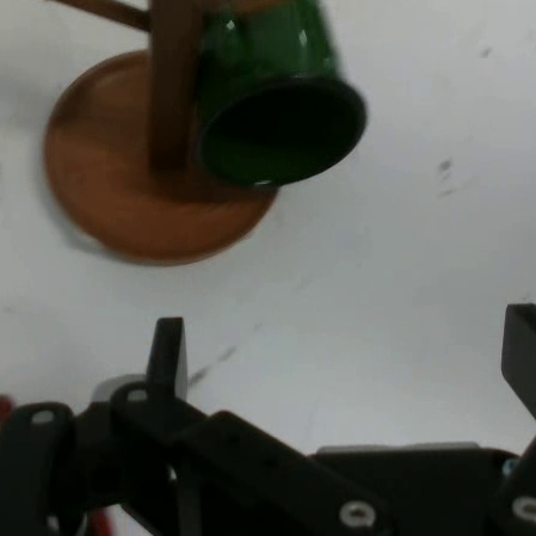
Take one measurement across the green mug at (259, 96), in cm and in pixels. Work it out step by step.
Physical span ≈ 7.3 cm
Edge pixels: (198, 111), (342, 78)
Span in pixels = √((342 - 198)² + (111 - 78)²) = 148 px
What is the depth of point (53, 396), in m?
0.394
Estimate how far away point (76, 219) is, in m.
0.427
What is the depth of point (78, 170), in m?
0.438
